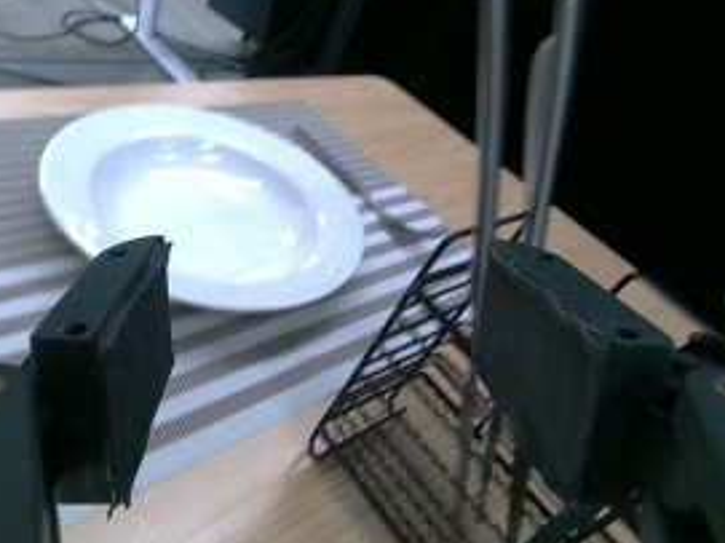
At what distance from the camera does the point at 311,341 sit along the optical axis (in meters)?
0.36

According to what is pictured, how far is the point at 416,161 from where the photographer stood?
601mm

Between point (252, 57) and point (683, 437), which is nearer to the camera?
point (683, 437)

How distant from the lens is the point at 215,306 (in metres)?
0.30

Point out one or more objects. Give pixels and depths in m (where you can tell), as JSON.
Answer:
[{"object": "black wire cutlery basket", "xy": [418, 421]}, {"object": "fork", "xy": [341, 169]}, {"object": "white plate", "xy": [204, 201], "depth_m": 0.405}]

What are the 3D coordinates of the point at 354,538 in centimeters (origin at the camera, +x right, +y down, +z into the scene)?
(-0.4, 12.6, 27.1)

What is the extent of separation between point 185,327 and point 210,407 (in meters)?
0.06

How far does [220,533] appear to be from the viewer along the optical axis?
0.25 metres

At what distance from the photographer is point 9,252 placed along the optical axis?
1.018 feet

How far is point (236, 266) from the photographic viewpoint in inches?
14.55

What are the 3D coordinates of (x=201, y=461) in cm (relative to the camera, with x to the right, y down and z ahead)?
(-7.7, 9.1, 26.7)

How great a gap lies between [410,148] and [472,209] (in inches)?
4.04

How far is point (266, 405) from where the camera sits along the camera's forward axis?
1.007 feet

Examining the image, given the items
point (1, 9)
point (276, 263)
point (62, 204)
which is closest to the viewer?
point (62, 204)

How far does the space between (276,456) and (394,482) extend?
0.07 meters

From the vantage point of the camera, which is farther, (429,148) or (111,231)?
(429,148)

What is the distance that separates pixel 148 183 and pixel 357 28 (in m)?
1.38

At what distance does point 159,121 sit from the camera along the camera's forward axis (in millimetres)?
415
